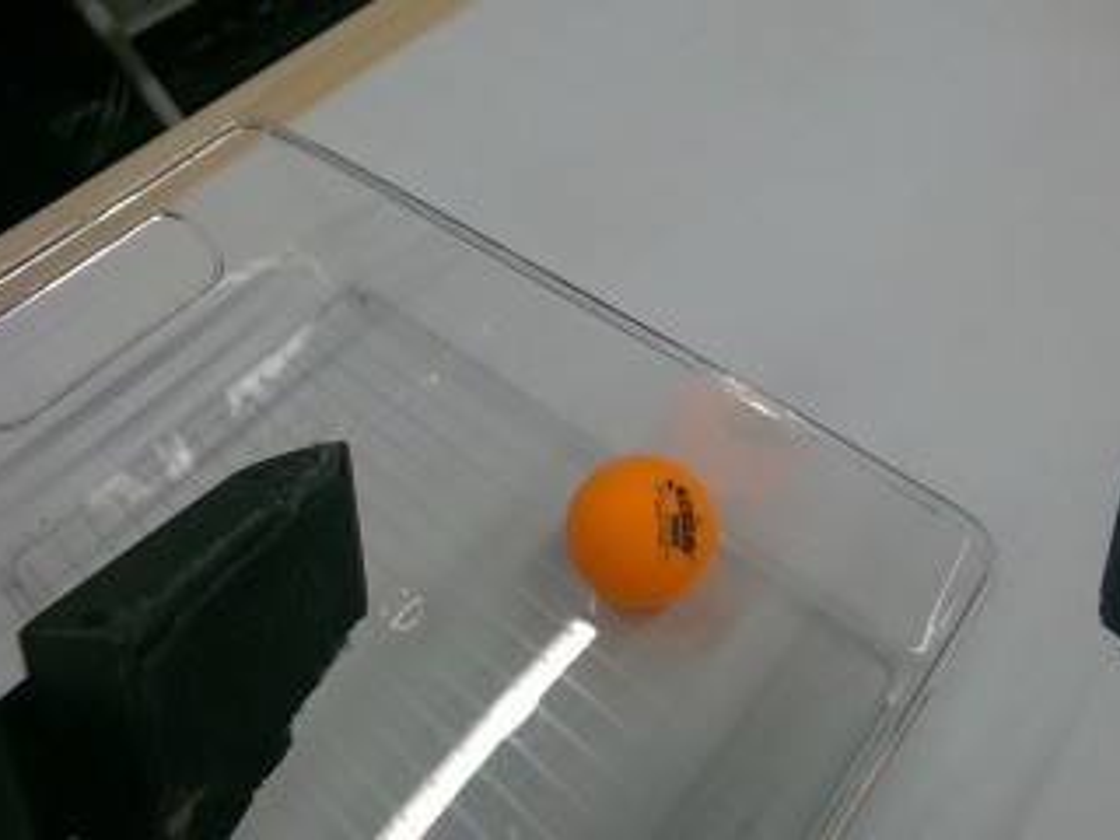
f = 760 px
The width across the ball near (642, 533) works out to 39 millimeters.
